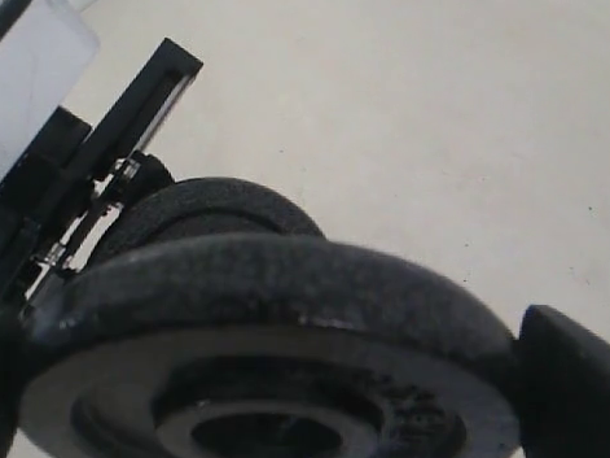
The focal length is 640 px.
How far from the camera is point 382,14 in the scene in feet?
1.885

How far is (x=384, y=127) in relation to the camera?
1.588 feet

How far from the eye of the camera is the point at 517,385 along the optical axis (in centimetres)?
10.3

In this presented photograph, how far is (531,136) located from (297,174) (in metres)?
0.168

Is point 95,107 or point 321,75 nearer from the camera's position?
point 321,75

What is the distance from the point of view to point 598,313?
0.340 metres

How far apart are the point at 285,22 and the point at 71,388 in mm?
584

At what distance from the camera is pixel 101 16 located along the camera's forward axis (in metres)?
0.826

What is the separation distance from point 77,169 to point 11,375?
16.3 cm

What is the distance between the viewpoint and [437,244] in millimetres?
403

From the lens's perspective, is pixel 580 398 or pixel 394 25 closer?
pixel 580 398

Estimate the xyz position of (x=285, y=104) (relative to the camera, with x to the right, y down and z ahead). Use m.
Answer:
(-0.017, -0.109, 0.550)

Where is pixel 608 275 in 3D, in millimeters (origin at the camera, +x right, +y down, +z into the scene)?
(159, 24, 349)

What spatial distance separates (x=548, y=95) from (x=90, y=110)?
1.529ft

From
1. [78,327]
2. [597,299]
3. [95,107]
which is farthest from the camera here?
[95,107]

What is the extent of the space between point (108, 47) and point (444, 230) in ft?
1.741

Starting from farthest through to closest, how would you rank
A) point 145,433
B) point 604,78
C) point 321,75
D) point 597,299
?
point 321,75 > point 604,78 > point 597,299 > point 145,433

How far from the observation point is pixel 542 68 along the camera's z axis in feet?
1.502

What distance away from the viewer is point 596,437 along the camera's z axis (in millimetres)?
90

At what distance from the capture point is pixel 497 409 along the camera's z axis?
0.102 metres

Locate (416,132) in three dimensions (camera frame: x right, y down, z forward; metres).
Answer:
(0.082, -0.070, 0.468)

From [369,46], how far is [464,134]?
0.151 m

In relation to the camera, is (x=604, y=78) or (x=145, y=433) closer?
(x=145, y=433)
